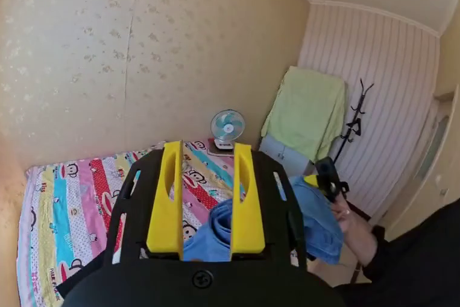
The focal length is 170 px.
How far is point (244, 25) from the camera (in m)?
1.56
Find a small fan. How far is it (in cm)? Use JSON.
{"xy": [227, 128], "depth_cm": 174.8}
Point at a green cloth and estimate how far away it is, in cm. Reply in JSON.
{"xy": [308, 108], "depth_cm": 212.2}
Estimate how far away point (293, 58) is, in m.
2.34
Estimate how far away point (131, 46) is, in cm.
107.2
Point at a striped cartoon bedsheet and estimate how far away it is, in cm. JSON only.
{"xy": [69, 219], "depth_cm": 75.0}
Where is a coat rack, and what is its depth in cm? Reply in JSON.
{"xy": [354, 123], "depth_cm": 185.1}
